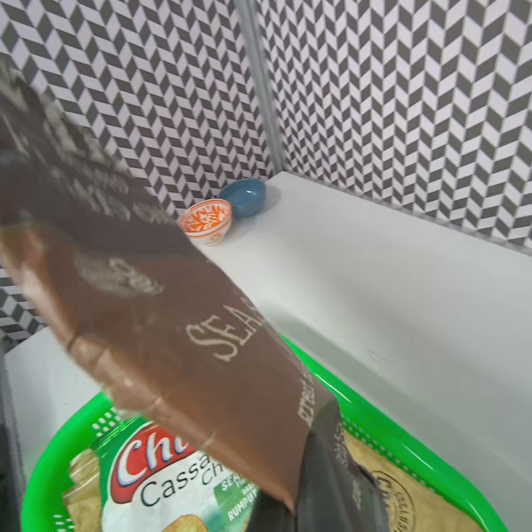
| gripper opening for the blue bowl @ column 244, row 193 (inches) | 3 |
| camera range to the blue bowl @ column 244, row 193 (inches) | 28 |
